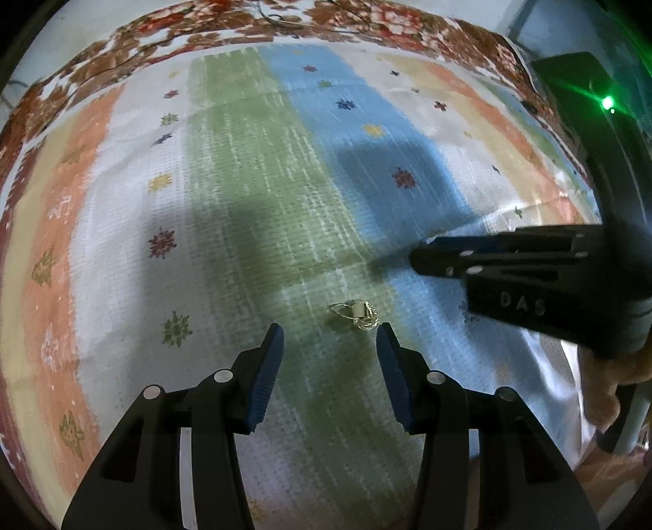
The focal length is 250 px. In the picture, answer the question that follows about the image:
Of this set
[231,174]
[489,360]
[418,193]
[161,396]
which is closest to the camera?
[161,396]

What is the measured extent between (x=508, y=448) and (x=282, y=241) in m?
0.154

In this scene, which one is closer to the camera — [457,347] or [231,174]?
[457,347]

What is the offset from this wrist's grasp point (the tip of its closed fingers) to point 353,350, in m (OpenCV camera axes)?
(0.013, 0.012, 0.009)

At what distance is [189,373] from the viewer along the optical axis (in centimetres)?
11.5

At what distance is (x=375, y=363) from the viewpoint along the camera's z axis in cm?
13.8

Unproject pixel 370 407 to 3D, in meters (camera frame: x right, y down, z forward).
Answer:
(0.023, 0.079, 0.127)

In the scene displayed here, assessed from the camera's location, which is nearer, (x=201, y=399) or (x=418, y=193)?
(x=201, y=399)

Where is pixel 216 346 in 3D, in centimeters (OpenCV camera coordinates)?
(-6.3, 4.3, 12.5)

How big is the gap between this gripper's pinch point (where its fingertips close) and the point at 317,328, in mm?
12

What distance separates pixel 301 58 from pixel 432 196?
0.294 m

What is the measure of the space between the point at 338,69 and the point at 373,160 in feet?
0.671

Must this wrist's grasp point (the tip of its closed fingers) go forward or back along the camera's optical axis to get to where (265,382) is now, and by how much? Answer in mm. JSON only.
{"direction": "back", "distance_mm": 41}

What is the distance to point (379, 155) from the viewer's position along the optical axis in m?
0.201

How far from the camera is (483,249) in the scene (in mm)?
133

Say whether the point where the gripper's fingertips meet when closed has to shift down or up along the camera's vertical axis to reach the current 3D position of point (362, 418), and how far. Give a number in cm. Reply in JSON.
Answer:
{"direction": "down", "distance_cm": 5.1}

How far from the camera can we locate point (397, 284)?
0.159 m

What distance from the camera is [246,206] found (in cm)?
16.1

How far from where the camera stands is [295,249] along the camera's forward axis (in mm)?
156

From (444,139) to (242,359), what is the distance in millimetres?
283

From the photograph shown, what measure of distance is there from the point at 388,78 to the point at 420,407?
39.9 centimetres

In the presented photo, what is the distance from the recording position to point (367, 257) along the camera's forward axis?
0.162m

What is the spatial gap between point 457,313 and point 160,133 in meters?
0.306

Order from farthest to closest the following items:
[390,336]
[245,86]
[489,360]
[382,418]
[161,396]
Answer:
[245,86], [489,360], [382,418], [390,336], [161,396]

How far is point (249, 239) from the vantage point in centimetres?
15.3

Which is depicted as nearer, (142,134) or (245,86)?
(142,134)

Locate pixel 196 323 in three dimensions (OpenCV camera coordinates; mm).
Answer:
(-77, 31, 127)
